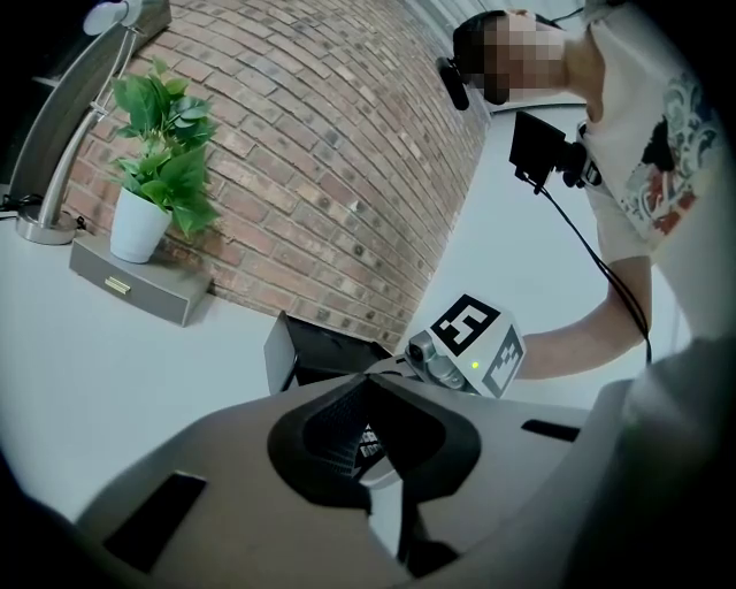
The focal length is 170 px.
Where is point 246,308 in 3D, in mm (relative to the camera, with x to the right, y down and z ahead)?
(-311, 48, 402)

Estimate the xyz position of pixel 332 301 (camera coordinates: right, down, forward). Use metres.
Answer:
(-0.106, 0.036, 0.554)

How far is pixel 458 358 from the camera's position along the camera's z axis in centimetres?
12.4

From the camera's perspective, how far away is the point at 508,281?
0.598m

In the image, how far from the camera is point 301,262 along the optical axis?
0.463m

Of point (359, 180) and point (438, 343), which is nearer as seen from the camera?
point (438, 343)

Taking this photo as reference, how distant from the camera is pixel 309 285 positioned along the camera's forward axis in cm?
49.5

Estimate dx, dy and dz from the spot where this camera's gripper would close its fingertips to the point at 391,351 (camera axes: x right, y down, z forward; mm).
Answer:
(118, 243, 706)

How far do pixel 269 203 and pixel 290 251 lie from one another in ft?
0.440

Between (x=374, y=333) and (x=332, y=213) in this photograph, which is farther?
(x=374, y=333)

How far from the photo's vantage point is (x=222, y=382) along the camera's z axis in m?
0.162

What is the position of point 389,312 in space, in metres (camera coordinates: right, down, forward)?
(0.099, 0.091, 0.725)

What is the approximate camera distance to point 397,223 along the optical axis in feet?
2.023

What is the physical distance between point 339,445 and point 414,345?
115mm

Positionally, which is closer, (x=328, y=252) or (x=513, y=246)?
(x=328, y=252)

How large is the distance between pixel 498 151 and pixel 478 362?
1.391 m

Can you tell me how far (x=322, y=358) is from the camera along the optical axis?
9.06 inches

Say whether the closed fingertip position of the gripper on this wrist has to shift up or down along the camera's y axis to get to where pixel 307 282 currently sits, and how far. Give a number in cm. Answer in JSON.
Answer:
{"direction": "up", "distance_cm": 7.7}

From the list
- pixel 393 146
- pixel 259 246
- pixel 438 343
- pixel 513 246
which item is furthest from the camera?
pixel 513 246

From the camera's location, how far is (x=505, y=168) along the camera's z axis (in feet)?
2.364

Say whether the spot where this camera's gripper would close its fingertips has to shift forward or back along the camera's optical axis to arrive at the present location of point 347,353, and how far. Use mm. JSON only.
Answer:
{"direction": "forward", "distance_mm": 185}

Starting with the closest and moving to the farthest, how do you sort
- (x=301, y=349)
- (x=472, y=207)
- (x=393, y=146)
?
1. (x=301, y=349)
2. (x=393, y=146)
3. (x=472, y=207)

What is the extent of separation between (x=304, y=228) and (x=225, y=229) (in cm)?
19.6

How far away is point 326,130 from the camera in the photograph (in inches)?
14.91

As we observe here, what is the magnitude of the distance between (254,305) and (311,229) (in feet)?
0.839

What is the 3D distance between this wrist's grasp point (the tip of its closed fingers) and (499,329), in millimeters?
96

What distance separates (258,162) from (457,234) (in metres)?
0.888
